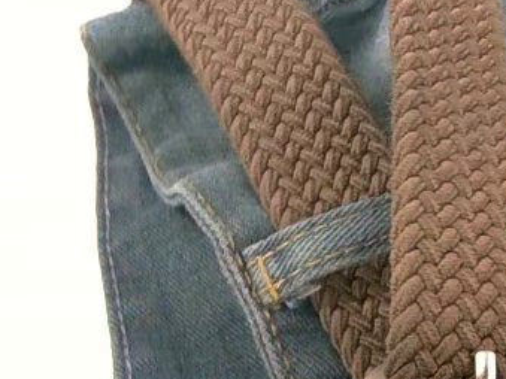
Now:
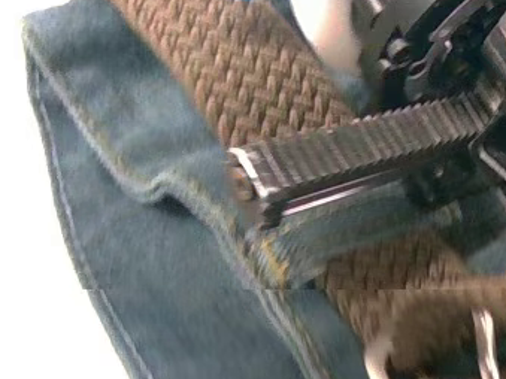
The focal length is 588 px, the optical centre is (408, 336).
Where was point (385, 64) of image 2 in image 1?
moved
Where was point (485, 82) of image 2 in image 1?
moved
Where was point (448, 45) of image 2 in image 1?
moved
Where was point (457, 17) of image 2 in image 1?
moved
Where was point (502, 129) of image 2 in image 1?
moved
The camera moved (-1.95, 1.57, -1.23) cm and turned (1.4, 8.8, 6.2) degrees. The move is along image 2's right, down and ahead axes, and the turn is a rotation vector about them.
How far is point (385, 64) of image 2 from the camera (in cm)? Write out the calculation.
In image 1: it moved, so can't triangulate
Depth: about 11.8 cm
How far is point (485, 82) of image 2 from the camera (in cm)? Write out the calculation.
In image 1: it moved, so can't triangulate
Depth: about 12.1 cm
